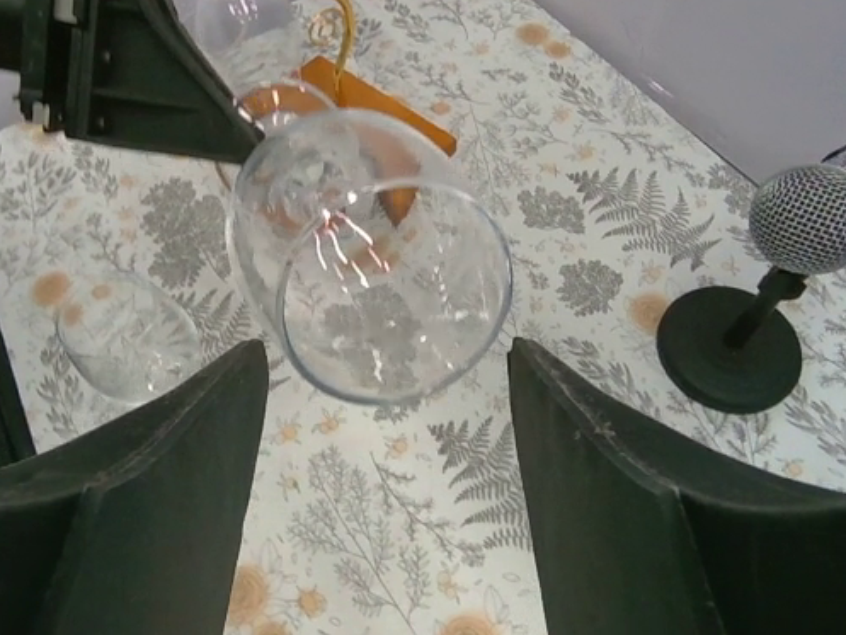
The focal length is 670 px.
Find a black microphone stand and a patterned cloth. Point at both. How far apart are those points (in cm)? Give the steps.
Black microphone stand: at (727, 346), depth ≈ 55.3 cm
Patterned cloth: at (387, 557), depth ≈ 50.5 cm
Offset in the image plane ≈ 32.2 cm
Depth offset = 55.3 - 50.5 = 4.8 cm
Distance = sqrt(offset in the image plane^2 + depth offset^2) = sqrt(32.2^2 + 4.8^2) = 32.6 cm
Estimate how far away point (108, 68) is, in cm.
30.0
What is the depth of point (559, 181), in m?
0.682
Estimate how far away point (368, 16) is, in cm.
84.8
